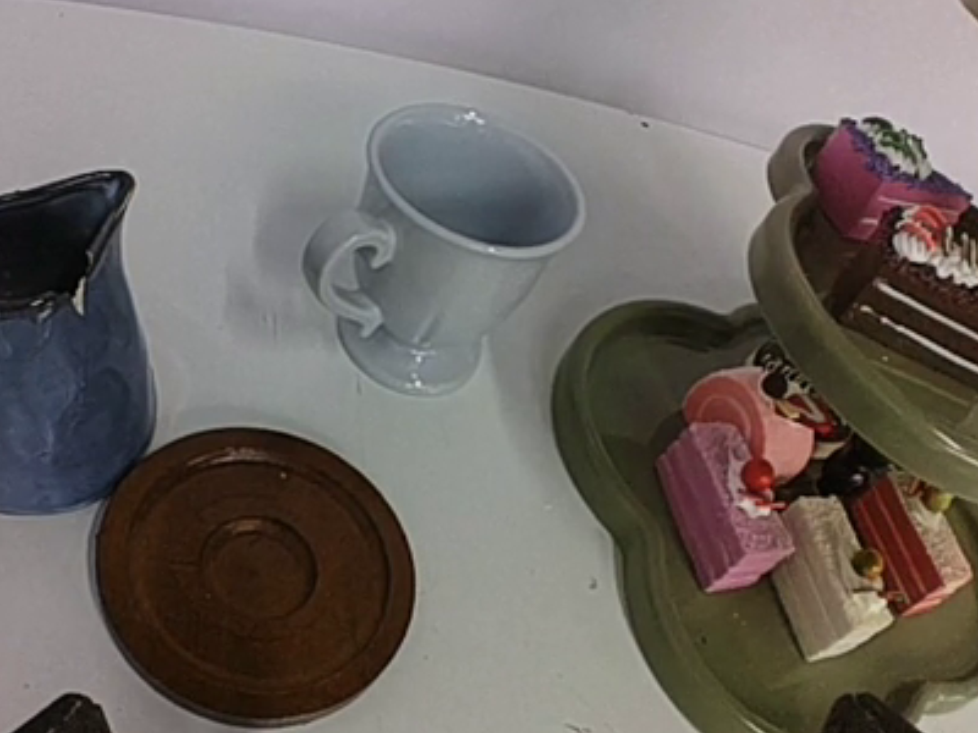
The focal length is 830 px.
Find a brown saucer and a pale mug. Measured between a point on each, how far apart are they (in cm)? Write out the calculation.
Brown saucer: at (255, 575), depth: about 26.6 cm
Pale mug: at (443, 243), depth: about 28.3 cm
Difference in the image plane: about 12.9 cm
Depth difference = 28.3 - 26.6 = 1.7 cm
Straight-line distance = sqrt(difference in the image plane^2 + depth difference^2) = sqrt(12.9^2 + 1.7^2) = 13.0 cm
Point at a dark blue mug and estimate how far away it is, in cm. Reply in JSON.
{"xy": [13, 345], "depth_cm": 21.5}
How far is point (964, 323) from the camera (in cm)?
25.1
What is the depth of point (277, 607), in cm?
26.1
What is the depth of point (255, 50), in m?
0.491
